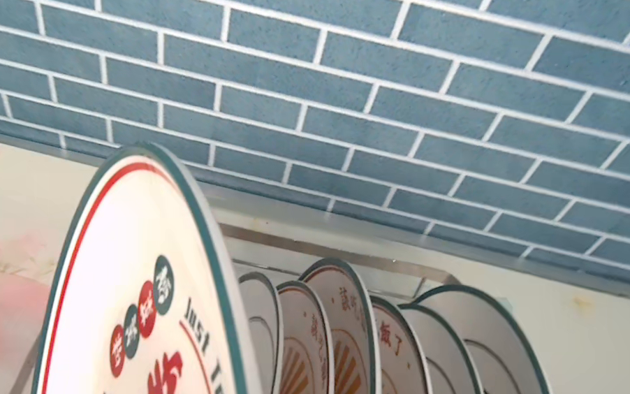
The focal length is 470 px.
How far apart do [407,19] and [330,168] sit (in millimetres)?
186

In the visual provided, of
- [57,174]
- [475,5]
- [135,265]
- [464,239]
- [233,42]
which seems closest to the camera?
[135,265]

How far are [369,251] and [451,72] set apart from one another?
209 millimetres

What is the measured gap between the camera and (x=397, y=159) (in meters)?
0.54

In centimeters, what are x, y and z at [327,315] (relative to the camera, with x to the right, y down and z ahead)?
(0.5, 6.8, 30.3)

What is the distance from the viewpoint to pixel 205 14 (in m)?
0.43

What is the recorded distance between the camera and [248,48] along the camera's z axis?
45.3 cm

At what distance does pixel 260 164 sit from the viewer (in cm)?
55.9

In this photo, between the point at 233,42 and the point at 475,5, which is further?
the point at 233,42

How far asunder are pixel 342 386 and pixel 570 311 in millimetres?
408

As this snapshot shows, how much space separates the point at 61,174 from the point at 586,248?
63.0 cm

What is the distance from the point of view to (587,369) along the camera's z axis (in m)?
0.53

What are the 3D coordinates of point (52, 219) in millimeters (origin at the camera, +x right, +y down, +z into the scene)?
(-283, 22, 477)

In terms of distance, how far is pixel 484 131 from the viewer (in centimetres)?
50.7

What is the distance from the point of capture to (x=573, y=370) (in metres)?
0.53

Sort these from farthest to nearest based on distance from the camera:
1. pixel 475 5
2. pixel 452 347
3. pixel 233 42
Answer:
pixel 233 42
pixel 475 5
pixel 452 347

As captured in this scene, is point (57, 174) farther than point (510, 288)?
No

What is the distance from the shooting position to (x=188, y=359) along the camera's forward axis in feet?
0.40

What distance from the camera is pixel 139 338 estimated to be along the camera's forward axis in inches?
5.96

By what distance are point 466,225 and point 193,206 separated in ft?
1.78

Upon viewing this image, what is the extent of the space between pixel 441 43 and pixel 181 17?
9.62 inches

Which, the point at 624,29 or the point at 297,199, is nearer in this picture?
the point at 624,29

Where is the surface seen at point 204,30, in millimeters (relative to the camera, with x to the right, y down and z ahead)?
(-109, -153, 442)
